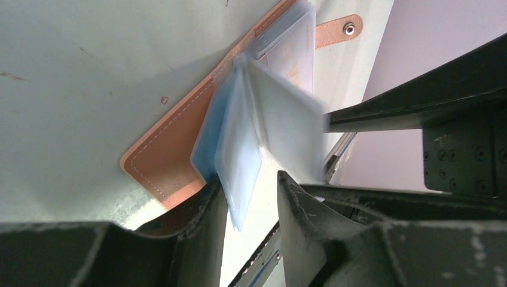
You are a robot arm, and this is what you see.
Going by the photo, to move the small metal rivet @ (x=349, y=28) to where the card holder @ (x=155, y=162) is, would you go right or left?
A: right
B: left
B
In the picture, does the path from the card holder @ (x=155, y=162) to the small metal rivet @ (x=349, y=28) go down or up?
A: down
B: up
B
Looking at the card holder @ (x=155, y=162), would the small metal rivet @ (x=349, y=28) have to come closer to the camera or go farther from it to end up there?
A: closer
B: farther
A
